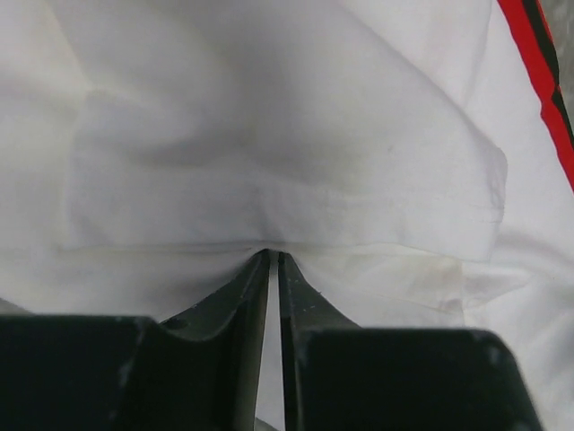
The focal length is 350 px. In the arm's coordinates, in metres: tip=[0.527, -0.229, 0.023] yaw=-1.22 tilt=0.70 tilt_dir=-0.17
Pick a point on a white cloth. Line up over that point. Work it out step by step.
White cloth: at (182, 136)
Where the gripper would land: (264, 251)
Offset right in the image ~ -0.032 m
Offset up in the image ~ 0.051 m
Image right, in the arm's axes = (cos(yaw), sin(yaw)) = (cos(-1.22), sin(-1.22)) = (0.344, -0.939)
Image up, in the arm's axes = (-sin(yaw), cos(yaw)) = (0.939, 0.344)
Move = offset right * image right + offset up * image up = -0.032 * (0.344, -0.939) + 0.051 * (0.939, 0.344) = (0.037, 0.048) m
Goal = tip + move = (0.527, -0.229) + (0.037, 0.048) = (0.564, -0.181) m
Distance to move = sqrt(0.037**2 + 0.048**2) = 0.061 m
Lined up before moving (within 0.02 m)? 0.061 >= 0.02, so no
